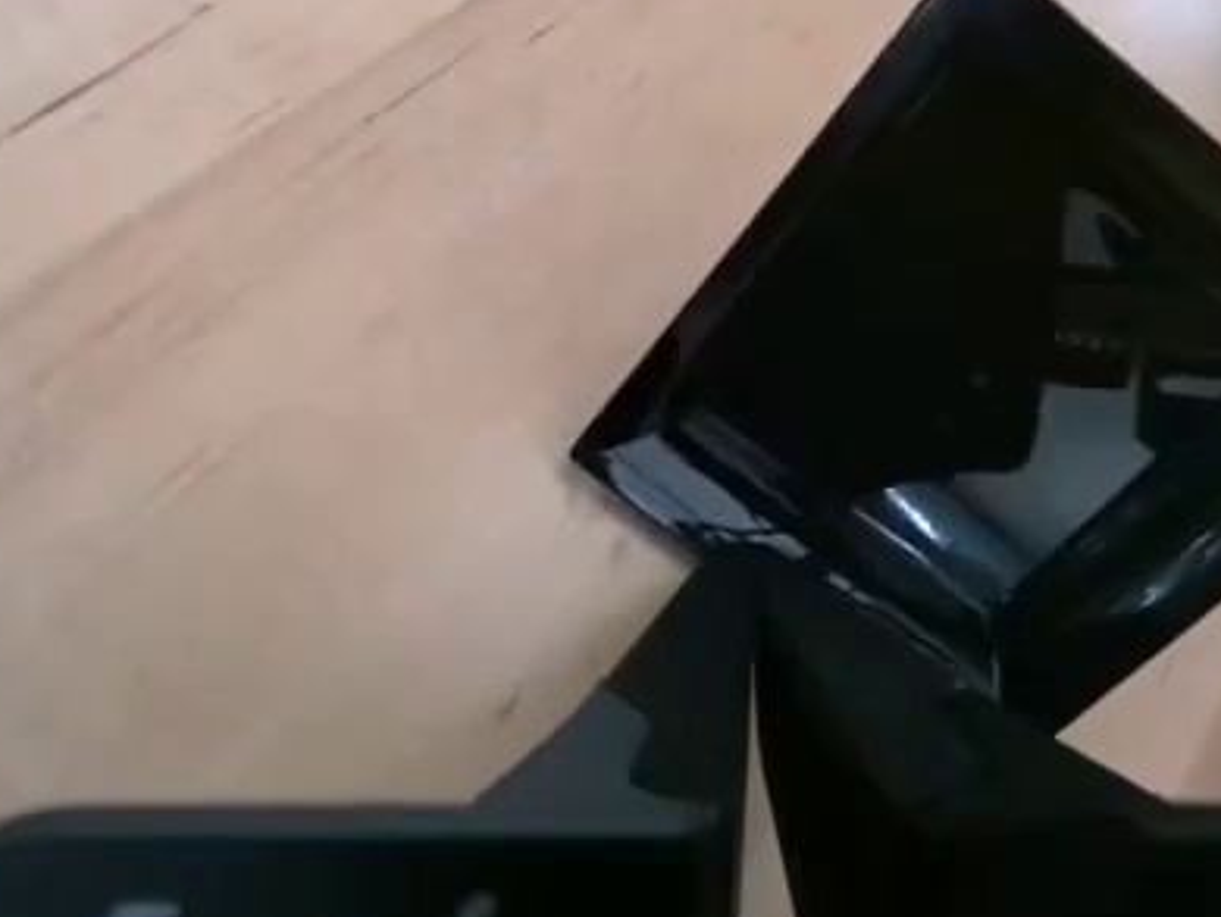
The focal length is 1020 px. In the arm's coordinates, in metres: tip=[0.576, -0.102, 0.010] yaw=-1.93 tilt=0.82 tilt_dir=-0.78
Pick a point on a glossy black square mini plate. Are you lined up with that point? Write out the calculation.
Glossy black square mini plate: at (1034, 377)
Going straight down, the gripper lands at: (743, 618)
Gap right in the picture: about 0.012 m
Gap up in the picture: about 0.016 m
Picture right, in the arm's axes = (cos(yaw), sin(yaw)) = (cos(-1.93), sin(-1.93)) = (-0.352, -0.936)
Picture up, in the arm's axes = (-sin(yaw), cos(yaw)) = (0.936, -0.352)
Move = gap right * picture right + gap up * picture up = 0.012 * (-0.352, -0.936) + 0.016 * (0.936, -0.352) = (0.011, -0.017) m
New position = tip + move = (0.576, -0.102) + (0.011, -0.017) = (0.587, -0.119) m
Length of the move = sqrt(0.011^2 + (-0.017)^2) = 0.02025 m
Lined up (within 0.02 m)? 0.02025 >= 0.02, so no
